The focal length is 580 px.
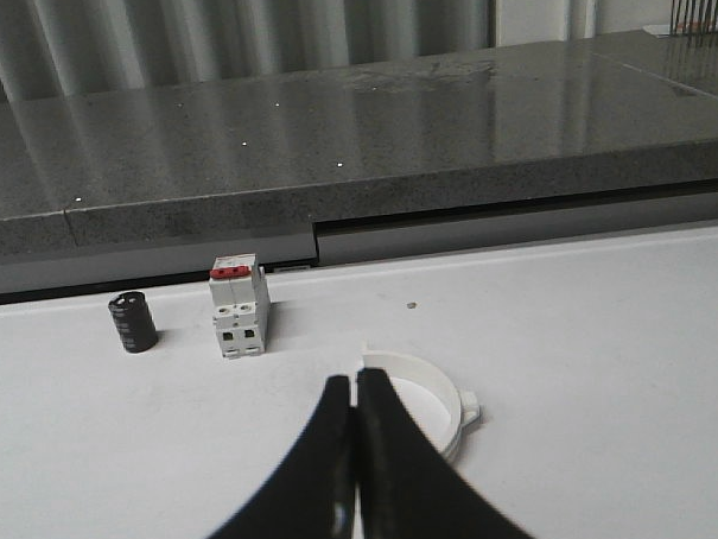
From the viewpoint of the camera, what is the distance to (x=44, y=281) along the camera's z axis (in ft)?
1.99

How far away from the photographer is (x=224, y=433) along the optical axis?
416 mm

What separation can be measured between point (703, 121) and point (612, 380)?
12.69 inches

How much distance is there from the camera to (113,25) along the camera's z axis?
3.251 ft

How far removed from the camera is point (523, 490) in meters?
0.35

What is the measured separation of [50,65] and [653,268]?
1.02 meters

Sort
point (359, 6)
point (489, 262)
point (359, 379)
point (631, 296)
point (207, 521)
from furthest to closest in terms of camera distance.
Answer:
point (359, 6), point (489, 262), point (631, 296), point (207, 521), point (359, 379)

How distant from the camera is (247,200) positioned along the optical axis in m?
0.55

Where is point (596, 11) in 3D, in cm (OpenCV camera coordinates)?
(42.0, -45.7, 104.2)

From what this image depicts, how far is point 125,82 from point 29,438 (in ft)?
2.60

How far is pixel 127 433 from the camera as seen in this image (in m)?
0.43

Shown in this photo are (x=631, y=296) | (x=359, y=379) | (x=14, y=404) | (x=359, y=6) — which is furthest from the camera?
(x=359, y=6)

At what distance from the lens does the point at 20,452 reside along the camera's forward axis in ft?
1.39

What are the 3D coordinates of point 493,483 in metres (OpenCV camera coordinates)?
(0.081, 0.129, 0.358)

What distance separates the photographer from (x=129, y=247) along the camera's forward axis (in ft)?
1.92

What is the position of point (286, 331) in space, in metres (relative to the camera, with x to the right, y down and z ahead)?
(-0.064, 0.055, 0.515)

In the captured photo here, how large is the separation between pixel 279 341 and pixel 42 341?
228 millimetres

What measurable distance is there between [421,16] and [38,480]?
36.25 inches

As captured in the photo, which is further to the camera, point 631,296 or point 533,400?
point 631,296

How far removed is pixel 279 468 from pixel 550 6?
3.713ft

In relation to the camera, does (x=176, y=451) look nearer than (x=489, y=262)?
Yes

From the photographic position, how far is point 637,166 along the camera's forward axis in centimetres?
55.3

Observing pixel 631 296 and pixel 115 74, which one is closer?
pixel 631 296
